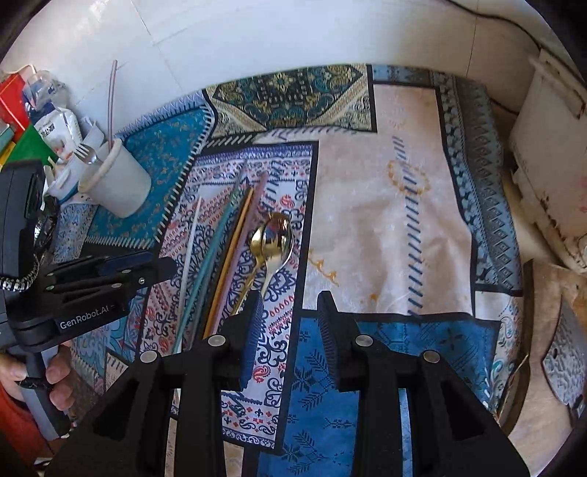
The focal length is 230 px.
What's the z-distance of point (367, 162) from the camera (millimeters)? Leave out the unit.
228
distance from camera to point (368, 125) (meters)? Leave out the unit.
0.254
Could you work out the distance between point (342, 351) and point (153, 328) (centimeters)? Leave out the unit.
21.5
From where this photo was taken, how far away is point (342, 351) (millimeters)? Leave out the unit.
74
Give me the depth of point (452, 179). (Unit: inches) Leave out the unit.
8.0
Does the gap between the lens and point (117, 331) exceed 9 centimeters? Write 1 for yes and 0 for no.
1
